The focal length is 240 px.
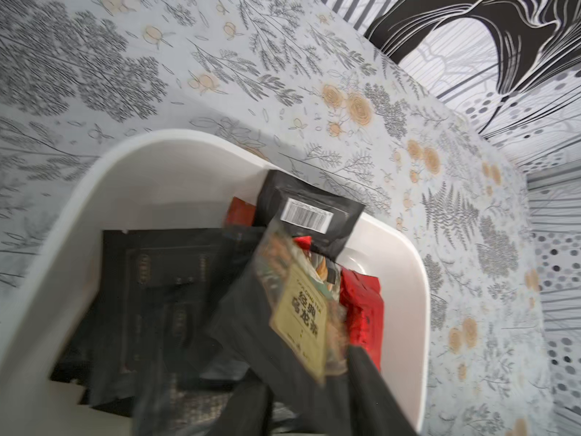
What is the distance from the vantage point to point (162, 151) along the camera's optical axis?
136 mm

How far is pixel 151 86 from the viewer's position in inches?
7.66

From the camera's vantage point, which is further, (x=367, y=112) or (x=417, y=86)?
(x=417, y=86)

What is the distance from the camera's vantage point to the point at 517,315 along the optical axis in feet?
1.32

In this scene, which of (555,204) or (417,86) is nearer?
(417,86)

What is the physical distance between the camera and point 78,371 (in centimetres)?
13.5

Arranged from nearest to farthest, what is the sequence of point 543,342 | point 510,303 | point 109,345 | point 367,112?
point 109,345, point 367,112, point 510,303, point 543,342

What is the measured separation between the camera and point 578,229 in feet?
1.57

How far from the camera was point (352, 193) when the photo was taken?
0.27 meters

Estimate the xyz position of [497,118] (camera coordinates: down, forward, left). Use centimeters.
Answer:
(-17.1, 42.4, -37.9)

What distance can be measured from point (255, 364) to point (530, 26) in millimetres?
470

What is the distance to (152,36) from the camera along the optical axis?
202 millimetres

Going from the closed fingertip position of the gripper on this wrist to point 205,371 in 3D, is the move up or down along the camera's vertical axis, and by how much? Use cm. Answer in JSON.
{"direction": "down", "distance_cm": 2.5}

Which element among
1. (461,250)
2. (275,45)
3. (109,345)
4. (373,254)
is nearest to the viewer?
(109,345)

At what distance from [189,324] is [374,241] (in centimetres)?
15.3

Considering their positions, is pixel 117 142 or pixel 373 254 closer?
pixel 117 142

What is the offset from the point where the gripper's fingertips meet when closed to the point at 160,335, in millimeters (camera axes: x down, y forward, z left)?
(8, 42, 76)

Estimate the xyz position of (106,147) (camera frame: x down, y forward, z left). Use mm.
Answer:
(-45, 175, 123)

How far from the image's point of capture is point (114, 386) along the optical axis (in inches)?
5.00

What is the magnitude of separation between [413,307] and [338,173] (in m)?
0.14

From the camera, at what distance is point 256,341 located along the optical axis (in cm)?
7.7

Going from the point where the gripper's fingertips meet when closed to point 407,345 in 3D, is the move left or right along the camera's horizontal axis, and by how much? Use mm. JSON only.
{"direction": "right", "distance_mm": 94}

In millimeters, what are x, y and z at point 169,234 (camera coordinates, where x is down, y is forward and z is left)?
(9, 150, 70)

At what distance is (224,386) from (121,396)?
0.05 m

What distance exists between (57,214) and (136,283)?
0.227 ft

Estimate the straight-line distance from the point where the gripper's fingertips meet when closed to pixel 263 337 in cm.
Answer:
2.7

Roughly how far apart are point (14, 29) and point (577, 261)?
2.787 feet
